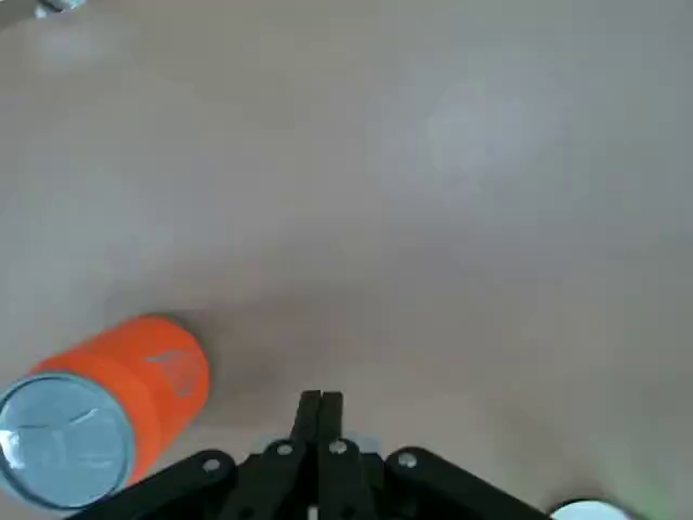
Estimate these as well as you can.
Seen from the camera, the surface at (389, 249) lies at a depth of 62.6 centimeters.
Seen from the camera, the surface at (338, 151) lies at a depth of 61.1 centimeters.
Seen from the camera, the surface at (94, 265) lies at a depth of 66.1 centimeters.
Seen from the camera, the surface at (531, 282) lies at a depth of 62.2 centimeters.
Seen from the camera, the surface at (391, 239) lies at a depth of 62.4 centimeters.
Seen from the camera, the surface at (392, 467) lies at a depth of 10.1 centimeters.
